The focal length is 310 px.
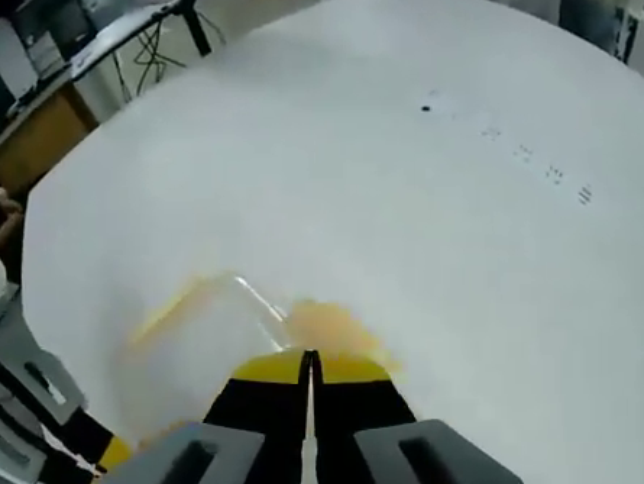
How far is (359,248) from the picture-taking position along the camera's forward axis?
0.247 m

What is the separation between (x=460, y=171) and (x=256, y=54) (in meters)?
0.441

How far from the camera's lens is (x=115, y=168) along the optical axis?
0.377 meters

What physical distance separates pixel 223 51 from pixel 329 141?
0.426 meters

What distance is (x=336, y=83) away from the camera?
382 mm

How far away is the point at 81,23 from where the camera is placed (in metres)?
2.713

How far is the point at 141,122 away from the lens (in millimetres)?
435

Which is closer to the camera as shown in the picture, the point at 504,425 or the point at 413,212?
the point at 504,425

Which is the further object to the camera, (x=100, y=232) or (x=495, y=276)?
(x=100, y=232)

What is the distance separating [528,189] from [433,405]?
213mm

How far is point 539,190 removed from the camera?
24.3 centimetres

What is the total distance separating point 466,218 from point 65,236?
491mm

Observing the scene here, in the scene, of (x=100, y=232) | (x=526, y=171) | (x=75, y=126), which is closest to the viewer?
(x=526, y=171)

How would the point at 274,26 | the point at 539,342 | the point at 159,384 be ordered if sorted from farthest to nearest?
1. the point at 274,26
2. the point at 159,384
3. the point at 539,342

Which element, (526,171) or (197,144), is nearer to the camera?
(526,171)

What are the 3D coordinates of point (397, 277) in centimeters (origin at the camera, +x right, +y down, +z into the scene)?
(5.7, 2.8, 22.9)

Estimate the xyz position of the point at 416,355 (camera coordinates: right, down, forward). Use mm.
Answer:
(66, 80, 196)

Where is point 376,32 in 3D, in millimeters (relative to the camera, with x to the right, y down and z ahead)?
(109, -383, 465)

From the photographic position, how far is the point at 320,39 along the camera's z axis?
1.573ft

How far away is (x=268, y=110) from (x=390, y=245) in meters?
0.249

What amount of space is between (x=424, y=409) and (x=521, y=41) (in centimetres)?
63.9

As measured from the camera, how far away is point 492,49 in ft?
1.289

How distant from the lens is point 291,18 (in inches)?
23.22
